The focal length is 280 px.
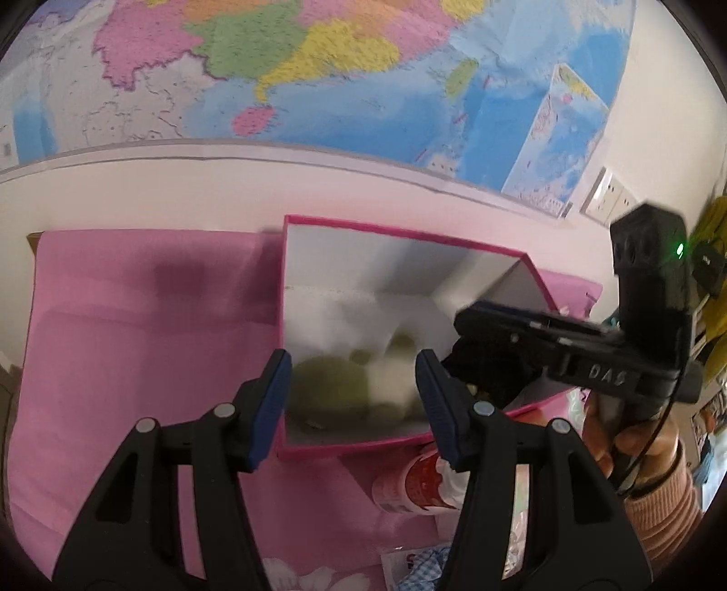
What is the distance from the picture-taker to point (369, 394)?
0.237 meters

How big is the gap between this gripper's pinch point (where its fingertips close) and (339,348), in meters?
0.132

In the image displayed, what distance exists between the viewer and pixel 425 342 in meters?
0.290

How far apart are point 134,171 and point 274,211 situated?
0.161 m

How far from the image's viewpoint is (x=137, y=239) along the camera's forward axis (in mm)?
233

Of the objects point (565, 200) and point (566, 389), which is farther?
point (565, 200)

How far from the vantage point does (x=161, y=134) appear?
0.597ft

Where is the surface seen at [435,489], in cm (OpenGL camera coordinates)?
(4.1, -10.0, -10.6)

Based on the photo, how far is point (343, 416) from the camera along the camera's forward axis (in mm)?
218

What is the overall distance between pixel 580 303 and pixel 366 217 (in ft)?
1.698

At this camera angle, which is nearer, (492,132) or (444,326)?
(492,132)

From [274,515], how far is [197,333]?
7.08 inches

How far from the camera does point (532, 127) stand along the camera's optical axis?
0.220 meters

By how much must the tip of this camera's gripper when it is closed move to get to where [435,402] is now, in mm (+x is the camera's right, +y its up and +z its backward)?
(27, -3, 48)

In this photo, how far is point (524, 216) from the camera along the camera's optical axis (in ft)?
1.019

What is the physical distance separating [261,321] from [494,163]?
0.297 m

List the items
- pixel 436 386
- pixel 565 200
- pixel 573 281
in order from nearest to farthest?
pixel 436 386, pixel 565 200, pixel 573 281

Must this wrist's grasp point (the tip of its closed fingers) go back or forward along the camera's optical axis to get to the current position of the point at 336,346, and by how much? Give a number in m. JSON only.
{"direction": "forward", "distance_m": 0.130}

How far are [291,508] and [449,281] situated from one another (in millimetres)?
279

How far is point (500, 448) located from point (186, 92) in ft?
0.950

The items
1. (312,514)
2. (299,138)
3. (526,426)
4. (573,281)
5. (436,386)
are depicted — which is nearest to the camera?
(526,426)

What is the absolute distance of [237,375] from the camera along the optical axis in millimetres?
224

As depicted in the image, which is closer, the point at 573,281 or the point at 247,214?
the point at 247,214

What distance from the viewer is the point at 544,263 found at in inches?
15.15

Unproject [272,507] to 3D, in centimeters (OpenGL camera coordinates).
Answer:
(-5.9, -16.5, -15.3)

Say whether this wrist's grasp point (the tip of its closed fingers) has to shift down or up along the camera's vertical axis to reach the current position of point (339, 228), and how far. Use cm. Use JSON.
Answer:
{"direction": "up", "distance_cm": 8.3}

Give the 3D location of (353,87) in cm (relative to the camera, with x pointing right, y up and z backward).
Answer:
(0.1, 16.2, -18.8)
